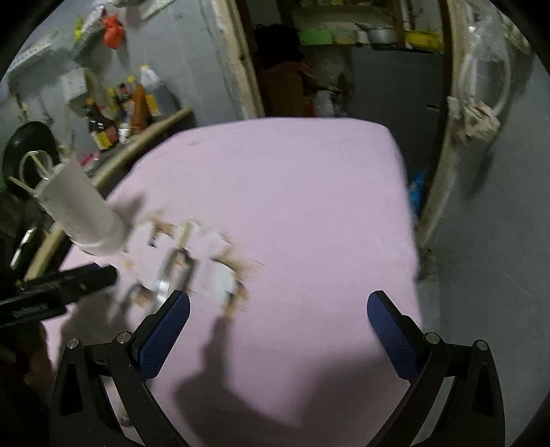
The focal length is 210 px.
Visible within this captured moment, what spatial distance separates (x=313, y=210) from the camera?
0.19 meters

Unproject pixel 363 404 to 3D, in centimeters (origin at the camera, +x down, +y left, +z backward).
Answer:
(9.7, -4.9, -8.2)

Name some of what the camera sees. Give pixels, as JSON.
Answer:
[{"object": "grey floor", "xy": [481, 275]}, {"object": "holder", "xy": [77, 213]}]

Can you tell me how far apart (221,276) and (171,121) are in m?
0.68

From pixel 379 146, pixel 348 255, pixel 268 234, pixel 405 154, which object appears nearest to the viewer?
pixel 348 255

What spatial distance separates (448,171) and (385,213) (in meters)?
0.67

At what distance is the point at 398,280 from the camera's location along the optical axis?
0.13 metres

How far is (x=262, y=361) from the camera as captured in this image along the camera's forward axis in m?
0.11

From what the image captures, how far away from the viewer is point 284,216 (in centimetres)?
18.9

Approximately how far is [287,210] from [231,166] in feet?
0.38

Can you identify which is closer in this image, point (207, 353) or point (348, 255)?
point (207, 353)

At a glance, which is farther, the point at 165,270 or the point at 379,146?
the point at 379,146

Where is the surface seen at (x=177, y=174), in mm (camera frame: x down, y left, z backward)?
(-84, 143, -275)

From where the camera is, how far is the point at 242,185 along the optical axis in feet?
0.75

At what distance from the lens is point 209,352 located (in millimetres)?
118

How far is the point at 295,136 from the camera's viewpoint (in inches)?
11.21

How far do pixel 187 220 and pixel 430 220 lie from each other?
0.93 metres

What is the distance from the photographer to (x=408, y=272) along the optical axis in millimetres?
131
